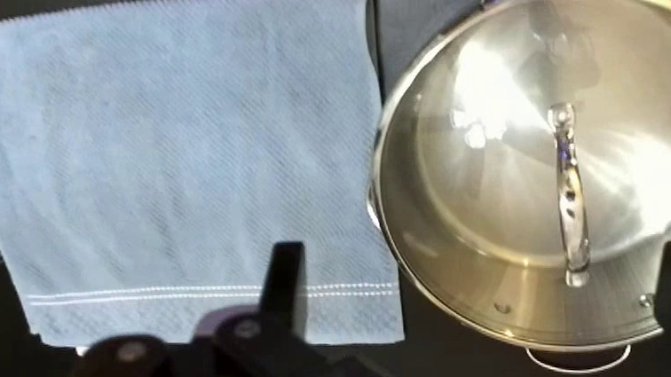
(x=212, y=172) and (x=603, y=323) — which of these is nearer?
(x=603, y=323)

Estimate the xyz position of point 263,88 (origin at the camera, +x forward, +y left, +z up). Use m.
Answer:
(0.544, 0.059, 0.083)

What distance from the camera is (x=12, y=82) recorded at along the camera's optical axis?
61.6cm

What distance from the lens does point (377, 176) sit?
0.431 metres

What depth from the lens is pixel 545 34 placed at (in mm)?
479

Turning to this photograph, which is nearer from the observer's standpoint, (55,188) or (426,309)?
(426,309)

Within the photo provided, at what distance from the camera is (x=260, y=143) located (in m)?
0.564

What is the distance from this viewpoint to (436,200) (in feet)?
1.796

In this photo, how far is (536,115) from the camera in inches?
19.93

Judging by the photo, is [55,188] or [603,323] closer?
[603,323]

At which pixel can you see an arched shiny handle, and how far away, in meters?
[569,192], 0.354 meters

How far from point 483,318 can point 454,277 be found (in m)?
0.046

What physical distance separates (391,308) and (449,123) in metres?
0.182

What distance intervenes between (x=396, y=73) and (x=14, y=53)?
34.9 cm

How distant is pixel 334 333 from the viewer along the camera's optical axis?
2.044 feet

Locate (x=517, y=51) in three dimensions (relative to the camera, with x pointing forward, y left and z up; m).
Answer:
(0.490, -0.137, 0.103)

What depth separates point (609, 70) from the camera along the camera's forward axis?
0.476 m

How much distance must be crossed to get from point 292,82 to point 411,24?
10.7 centimetres
